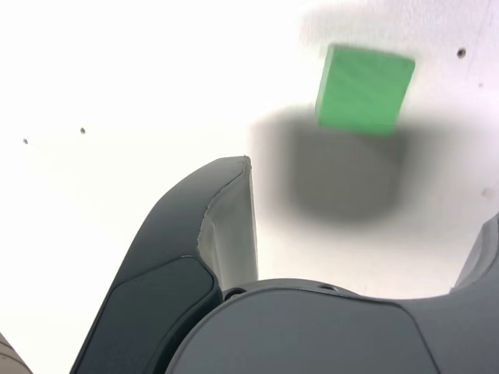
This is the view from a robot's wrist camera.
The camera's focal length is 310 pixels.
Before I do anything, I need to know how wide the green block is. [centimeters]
around 4.2 cm
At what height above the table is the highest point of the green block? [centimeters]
around 4.2 cm
